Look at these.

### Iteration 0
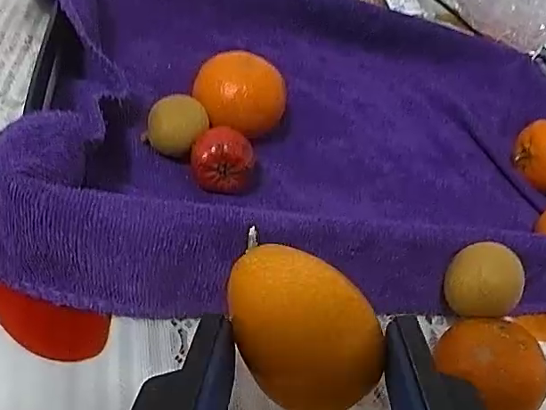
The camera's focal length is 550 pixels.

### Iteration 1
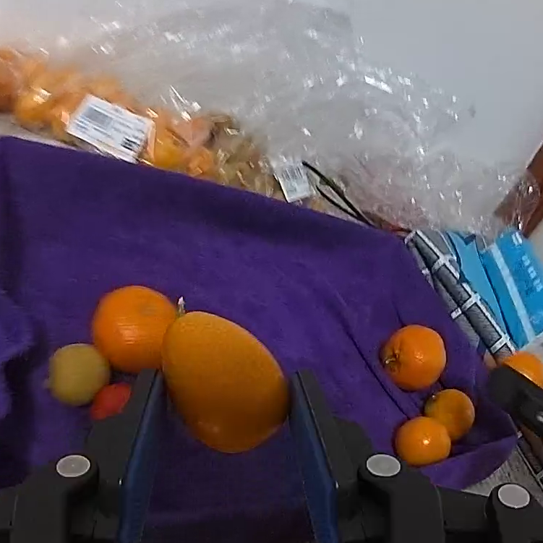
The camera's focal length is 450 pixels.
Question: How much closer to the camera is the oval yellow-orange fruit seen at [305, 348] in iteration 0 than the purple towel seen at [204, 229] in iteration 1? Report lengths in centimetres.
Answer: 18.5cm

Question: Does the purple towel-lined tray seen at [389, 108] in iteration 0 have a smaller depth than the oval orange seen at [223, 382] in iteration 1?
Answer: no

